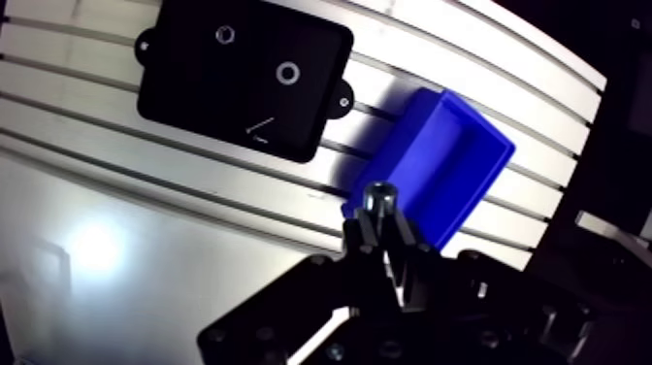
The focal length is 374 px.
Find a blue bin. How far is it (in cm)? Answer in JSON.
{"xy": [443, 165], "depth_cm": 41.8}
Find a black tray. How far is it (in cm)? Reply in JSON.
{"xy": [194, 86], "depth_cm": 36.5}
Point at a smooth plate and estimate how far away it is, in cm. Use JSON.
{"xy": [116, 263], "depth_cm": 43.6}
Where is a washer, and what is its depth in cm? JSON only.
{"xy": [289, 72], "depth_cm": 36.9}
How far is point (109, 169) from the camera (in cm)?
40.3
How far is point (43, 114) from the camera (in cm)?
36.9
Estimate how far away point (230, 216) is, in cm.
43.1
